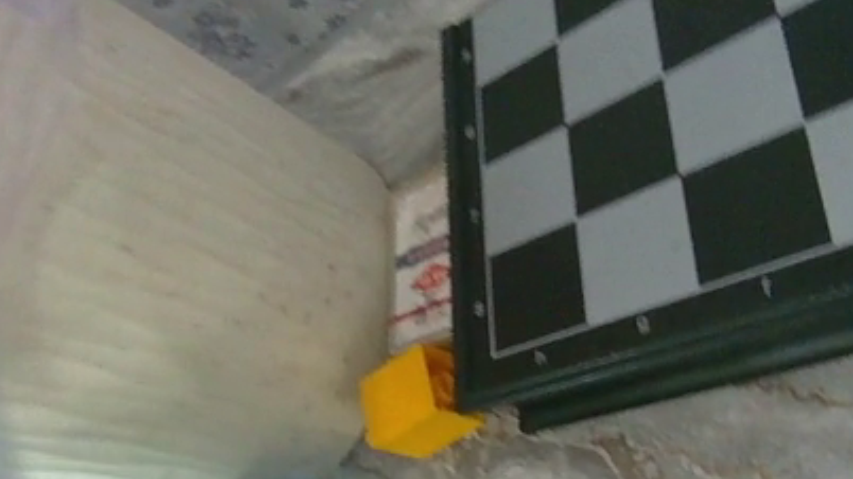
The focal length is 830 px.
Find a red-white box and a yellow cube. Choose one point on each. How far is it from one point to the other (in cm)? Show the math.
Red-white box: at (421, 263), depth ≈ 37.5 cm
Yellow cube: at (421, 401), depth ≈ 33.4 cm
Offset in the image plane ≈ 5.8 cm
Depth offset = 37.5 − 33.4 = 4.1 cm
Total distance = √(offset in the image plane² + depth offset²) = √(5.8² + 4.1²) = 7.1 cm
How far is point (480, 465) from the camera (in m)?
0.34
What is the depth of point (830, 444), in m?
0.25
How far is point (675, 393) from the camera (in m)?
0.28
